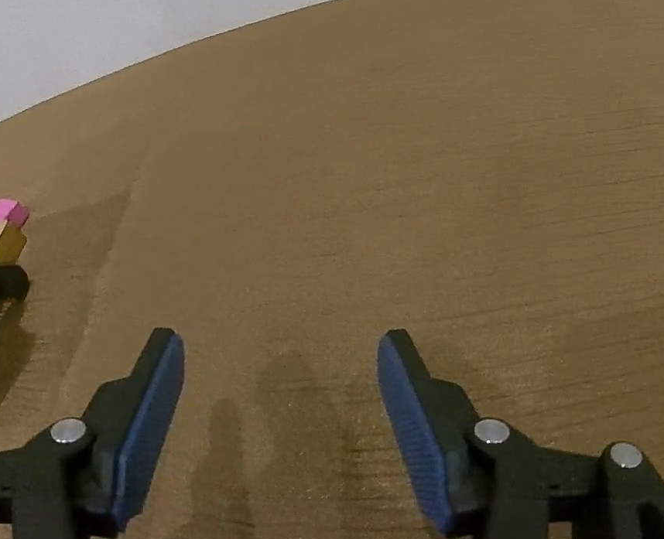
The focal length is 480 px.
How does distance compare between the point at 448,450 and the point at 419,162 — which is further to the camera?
the point at 419,162

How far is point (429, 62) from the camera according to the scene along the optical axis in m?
0.326

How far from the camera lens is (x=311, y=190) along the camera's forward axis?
27.5cm

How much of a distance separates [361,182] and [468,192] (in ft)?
0.203

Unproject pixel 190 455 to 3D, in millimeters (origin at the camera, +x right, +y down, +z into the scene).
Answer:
(-60, 84, 194)

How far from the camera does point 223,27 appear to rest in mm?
494

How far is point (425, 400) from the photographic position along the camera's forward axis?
9.7cm

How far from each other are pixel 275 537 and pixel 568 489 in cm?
12.8

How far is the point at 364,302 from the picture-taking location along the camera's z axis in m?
0.220

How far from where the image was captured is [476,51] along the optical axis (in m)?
0.320

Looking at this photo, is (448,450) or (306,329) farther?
(306,329)

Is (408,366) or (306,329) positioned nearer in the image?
(408,366)

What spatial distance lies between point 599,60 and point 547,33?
5.5cm

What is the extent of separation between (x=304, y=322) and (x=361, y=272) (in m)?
0.036

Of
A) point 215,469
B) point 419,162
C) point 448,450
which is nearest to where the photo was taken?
point 448,450

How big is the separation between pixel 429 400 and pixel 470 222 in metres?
0.150

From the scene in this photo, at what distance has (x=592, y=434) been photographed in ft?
0.505

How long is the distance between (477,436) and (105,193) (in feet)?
1.102

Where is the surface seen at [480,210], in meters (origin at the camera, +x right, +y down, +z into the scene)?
(0.075, -0.028, 0.233)

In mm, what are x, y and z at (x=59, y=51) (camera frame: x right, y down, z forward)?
(-358, -282, 506)

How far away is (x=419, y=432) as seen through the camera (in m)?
0.093

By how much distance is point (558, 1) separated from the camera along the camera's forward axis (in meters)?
0.338

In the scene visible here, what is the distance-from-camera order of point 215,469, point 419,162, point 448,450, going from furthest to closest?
point 419,162, point 215,469, point 448,450
